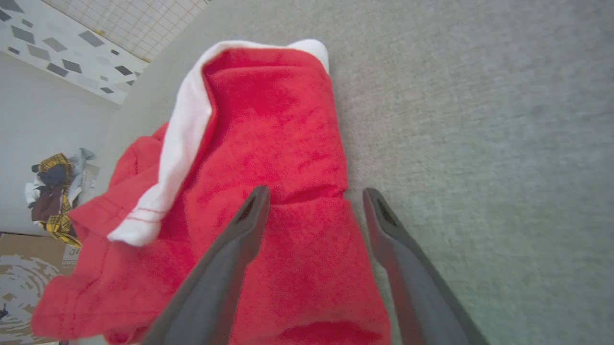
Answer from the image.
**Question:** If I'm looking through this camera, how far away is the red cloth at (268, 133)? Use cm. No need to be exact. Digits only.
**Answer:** 13

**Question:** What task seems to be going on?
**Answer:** The gripper seems to be folding or picking up a piece of fabric on a flat surface.

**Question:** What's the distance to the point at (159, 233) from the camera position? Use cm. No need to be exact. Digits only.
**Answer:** 14

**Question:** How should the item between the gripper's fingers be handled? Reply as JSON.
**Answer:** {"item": "red and white cloth", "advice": "Pinch it gently near an edge and lift slowly so it doesn't snag or bunch up."}

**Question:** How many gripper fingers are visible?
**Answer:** Two gripper fingers are visible.

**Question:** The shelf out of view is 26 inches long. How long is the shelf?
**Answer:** The shelf is 26 inches long.

